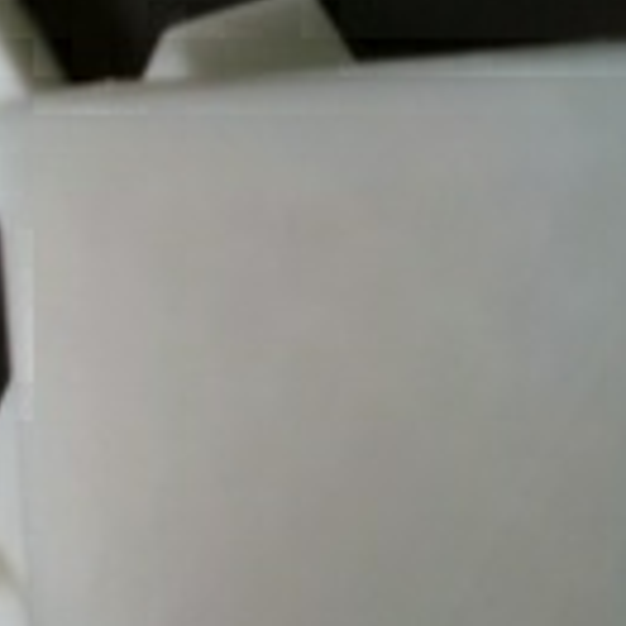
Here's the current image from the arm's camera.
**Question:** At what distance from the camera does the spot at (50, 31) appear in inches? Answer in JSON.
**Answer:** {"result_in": 9.0}

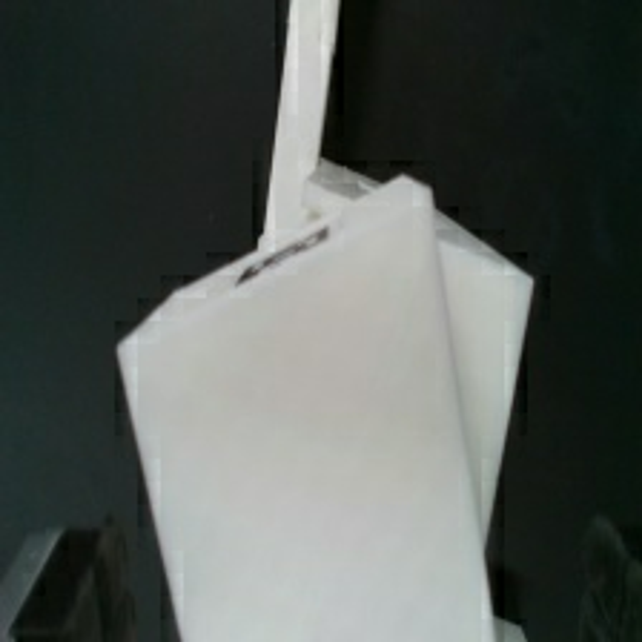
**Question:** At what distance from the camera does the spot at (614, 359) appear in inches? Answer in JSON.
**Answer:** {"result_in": 9.8}

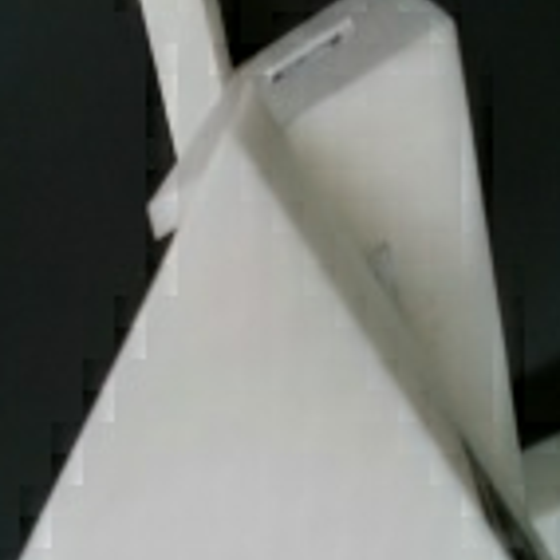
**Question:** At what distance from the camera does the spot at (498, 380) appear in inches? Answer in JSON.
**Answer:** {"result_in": 4.5}

